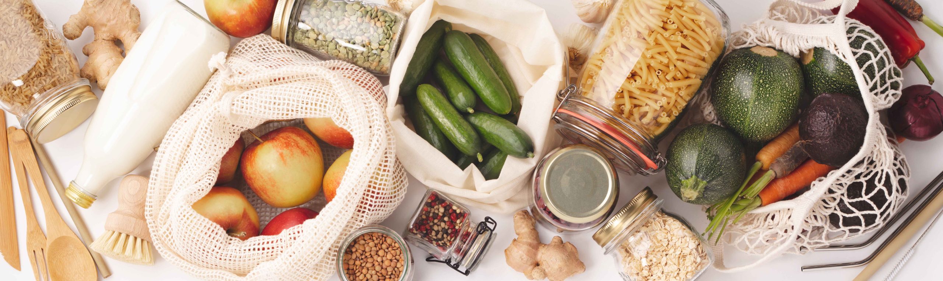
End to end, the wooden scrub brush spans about 7.8 cm.
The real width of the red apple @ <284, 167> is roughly 7.4 cm.
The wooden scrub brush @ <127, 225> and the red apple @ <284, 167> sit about 16.0 cm from each other.
